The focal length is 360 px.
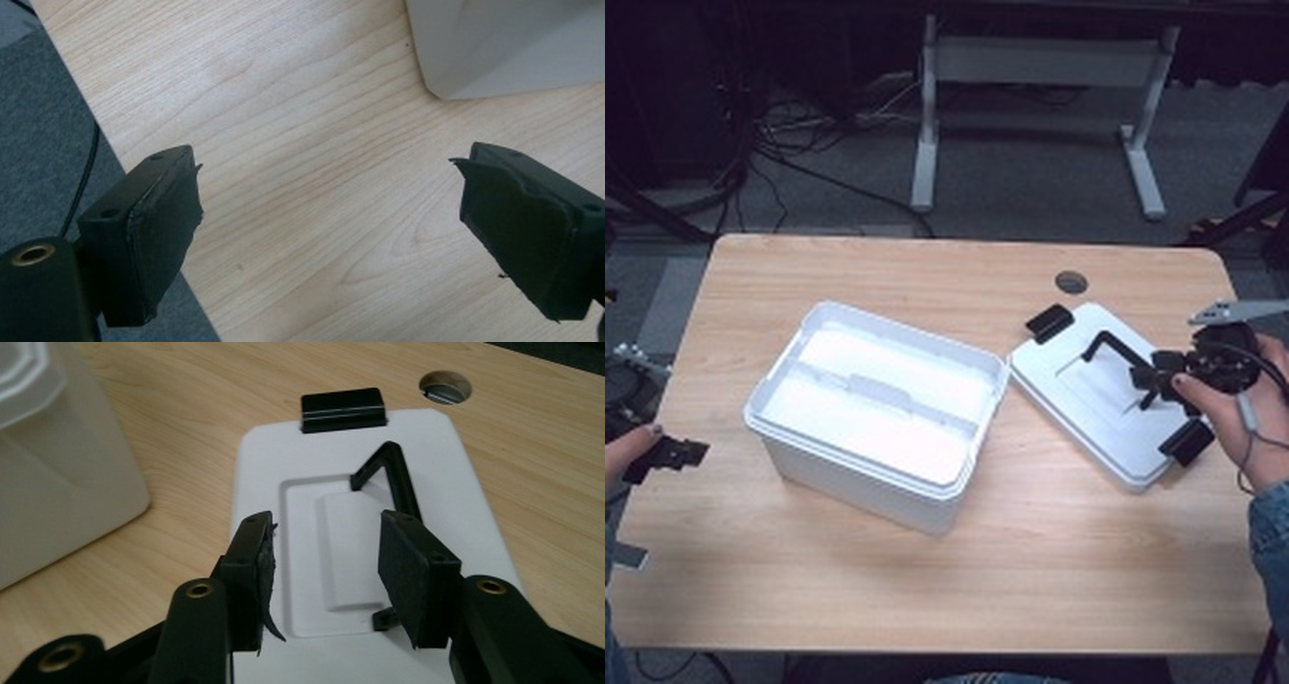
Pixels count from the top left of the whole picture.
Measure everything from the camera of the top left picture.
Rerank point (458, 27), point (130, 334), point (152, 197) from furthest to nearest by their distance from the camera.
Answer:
point (130, 334), point (458, 27), point (152, 197)

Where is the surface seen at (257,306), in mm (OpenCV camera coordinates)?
(-24, 71, 186)

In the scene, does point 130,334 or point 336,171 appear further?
point 130,334

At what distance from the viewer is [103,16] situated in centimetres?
19.7

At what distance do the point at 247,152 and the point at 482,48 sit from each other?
0.392ft

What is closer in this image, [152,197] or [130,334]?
[152,197]

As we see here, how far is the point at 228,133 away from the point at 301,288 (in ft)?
0.298

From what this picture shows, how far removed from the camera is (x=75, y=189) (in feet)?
2.617

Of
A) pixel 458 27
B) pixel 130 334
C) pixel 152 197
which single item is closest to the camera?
pixel 152 197

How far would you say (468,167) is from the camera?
0.101 meters

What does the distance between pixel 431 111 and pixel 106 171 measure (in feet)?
2.598

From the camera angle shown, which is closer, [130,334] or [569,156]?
[569,156]

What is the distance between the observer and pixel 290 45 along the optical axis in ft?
0.654

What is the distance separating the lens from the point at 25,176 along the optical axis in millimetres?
794

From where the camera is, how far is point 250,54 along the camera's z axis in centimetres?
19.8

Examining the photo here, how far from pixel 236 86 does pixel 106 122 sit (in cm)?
7.2

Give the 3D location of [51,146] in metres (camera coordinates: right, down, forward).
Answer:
(-0.556, -0.055, 0.800)

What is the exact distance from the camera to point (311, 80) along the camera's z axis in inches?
7.79

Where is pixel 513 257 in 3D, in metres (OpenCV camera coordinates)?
(0.051, 0.021, 0.086)

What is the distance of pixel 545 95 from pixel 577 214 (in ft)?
0.554

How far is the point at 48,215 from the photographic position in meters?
0.791

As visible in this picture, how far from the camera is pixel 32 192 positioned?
79.2cm

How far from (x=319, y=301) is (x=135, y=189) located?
0.440 ft
